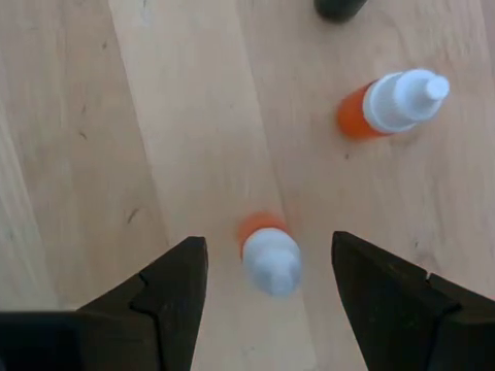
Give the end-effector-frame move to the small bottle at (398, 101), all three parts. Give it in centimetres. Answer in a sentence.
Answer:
In the end effector's own frame, reaching the small bottle at (398, 101) takes a move of 3.2 centimeters to the right, 4.6 centimeters up and 0.5 centimeters back.
